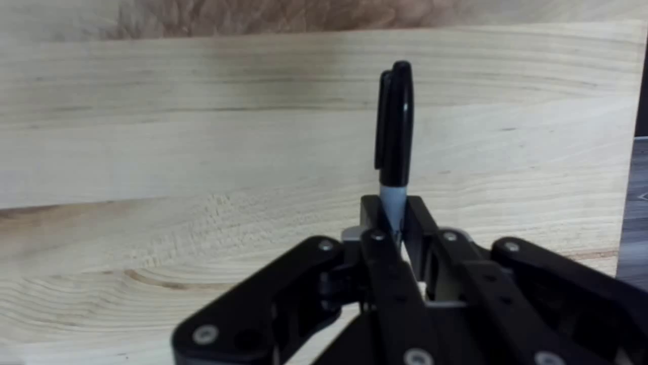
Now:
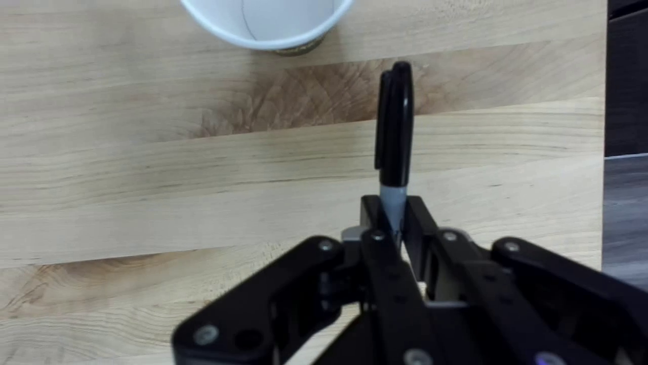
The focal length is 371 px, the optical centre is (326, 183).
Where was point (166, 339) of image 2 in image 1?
[72, 321]
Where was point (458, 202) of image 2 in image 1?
[461, 149]
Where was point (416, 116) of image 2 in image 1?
[416, 30]
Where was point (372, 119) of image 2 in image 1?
[359, 30]
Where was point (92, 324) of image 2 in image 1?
out of view
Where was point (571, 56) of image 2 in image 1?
out of view
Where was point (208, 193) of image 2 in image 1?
[128, 123]
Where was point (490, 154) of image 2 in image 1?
[505, 87]
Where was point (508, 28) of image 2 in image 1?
out of view
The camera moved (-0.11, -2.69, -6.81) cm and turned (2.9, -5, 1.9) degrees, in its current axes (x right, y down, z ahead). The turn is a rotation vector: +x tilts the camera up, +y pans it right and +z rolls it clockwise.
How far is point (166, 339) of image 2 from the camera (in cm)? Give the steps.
In image 1: (72, 321)
Lens distortion: small
Corrected for the turn = (72, 321) rotated by (-2.9, 5, -1.9) degrees = (117, 342)
Parallax in x = 117 − 166 = -49 px
Pixels from centre = 117 − 326 = -209 px
Depth = (focal length × move right − pixels from centre × move ahead) / parallax = (371 × (-0.11) − (-209) × (-6.81)) / (-49) = (-40.81 − 1423.29) / (-49) = -1464.1 / (-49) = 29.9 cm
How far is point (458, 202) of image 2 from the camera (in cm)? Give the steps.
In image 1: (461, 149)
Lens distortion: small
Corrected for the turn = (461, 149) rotated by (-2.9, 5, -1.9) degrees = (497, 162)
Parallax in y = 162 − 202 = -40 px
Pixels from centre = 162 − 183 = -21 px
Depth = (focal length × move down − pixels from centre × move ahead) / parallax = (371 × (-2.69) − (-21) × (-6.81)) / (-40) = (-997.99 − 143.01) / (-40) = -1141 / (-40) = 28.5 cm
